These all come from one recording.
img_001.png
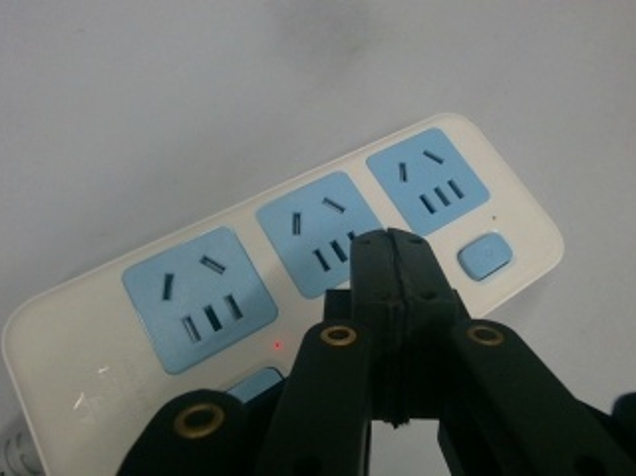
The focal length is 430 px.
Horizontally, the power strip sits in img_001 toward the left.
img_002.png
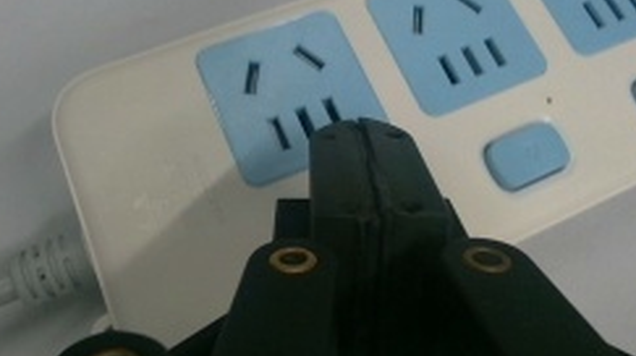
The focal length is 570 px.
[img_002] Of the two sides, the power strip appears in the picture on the right.
